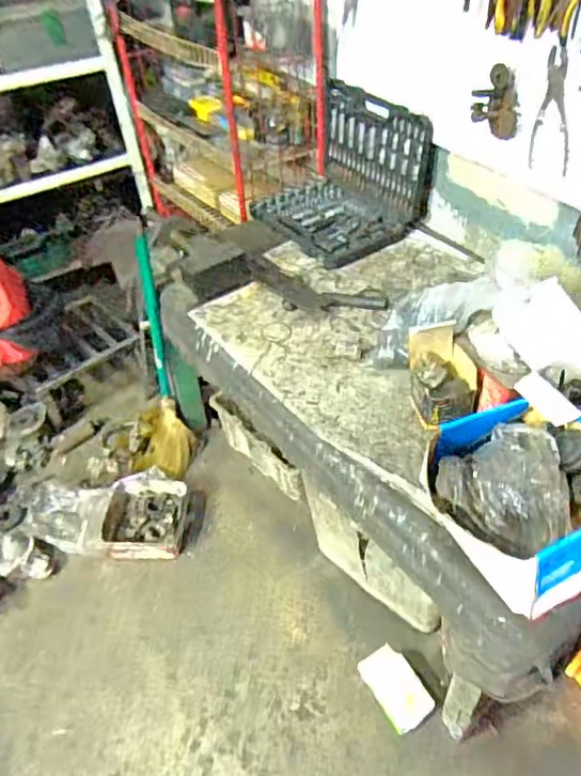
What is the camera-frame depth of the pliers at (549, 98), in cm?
120.4
